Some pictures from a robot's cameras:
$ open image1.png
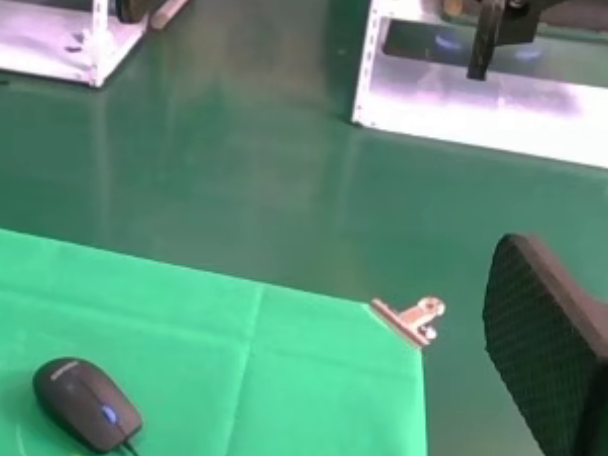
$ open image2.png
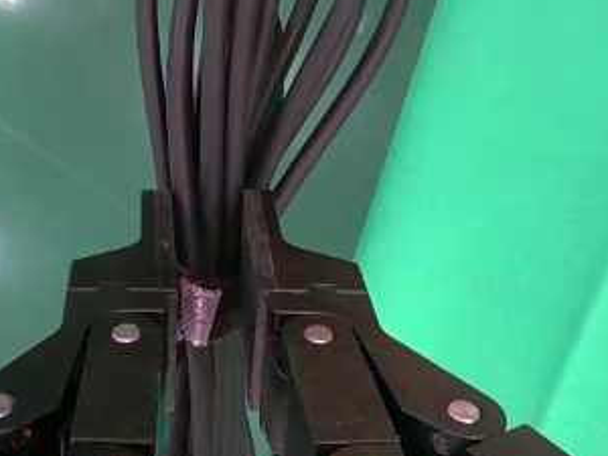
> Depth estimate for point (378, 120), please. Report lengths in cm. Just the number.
46
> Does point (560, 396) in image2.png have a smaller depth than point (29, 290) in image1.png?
yes
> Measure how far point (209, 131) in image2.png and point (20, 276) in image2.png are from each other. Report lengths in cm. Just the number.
55
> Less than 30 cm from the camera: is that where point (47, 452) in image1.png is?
no
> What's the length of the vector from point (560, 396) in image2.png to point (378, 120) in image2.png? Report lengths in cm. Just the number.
16
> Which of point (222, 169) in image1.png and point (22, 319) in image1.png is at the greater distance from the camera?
point (222, 169) in image1.png
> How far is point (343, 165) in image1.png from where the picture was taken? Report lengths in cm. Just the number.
231
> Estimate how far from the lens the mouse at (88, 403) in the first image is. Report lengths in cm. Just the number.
71
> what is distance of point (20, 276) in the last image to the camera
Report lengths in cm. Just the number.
67
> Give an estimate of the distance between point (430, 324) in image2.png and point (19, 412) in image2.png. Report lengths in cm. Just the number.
38
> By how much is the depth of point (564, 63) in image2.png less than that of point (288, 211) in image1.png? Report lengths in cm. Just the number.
169
